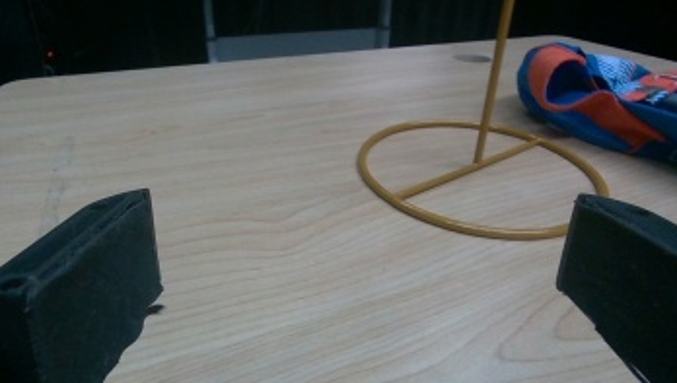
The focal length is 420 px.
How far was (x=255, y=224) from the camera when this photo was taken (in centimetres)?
22.8

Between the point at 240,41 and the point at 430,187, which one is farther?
the point at 240,41

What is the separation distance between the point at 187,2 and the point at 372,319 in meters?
1.627

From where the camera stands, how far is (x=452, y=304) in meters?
0.183

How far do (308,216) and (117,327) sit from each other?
16.6 cm

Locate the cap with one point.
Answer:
(633, 98)

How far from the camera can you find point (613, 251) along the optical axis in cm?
8.3

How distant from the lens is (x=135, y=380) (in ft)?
0.472

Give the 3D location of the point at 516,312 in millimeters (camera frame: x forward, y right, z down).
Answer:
(181, 75, 51)

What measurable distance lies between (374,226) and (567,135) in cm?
21.9

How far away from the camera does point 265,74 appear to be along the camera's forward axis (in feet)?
1.586

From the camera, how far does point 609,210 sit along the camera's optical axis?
85mm

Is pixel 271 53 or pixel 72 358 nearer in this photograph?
pixel 72 358

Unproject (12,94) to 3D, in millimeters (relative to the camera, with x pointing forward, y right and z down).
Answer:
(402, -326, -97)

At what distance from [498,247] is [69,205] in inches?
9.48

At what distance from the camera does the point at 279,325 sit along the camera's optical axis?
6.63 inches

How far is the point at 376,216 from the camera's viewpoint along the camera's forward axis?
239 mm

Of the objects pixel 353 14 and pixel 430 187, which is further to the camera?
pixel 353 14
